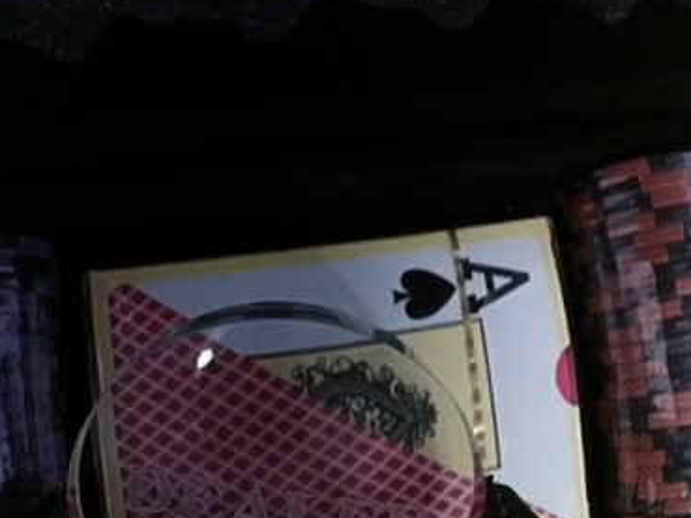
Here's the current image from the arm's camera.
Looking through the camera, the spot at pixel (439, 365) is about 12.0 cm away.
The distance between the lens and the spot at pixel (191, 193) is 11.1 cm.
The depth of the spot at pixel (248, 361) is 11.2 cm.
In the real scene, the spot at pixel (332, 107) and the spot at pixel (465, 322) are separated by 4.7 cm, point to point.
The distance between the lens and the spot at pixel (332, 107) is 11.4 cm.
The Euclidean distance from the spot at pixel (248, 361) to the spot at pixel (191, 193) measures 3.1 cm.
The spot at pixel (667, 410) appears at a camera distance of 11.3 cm.
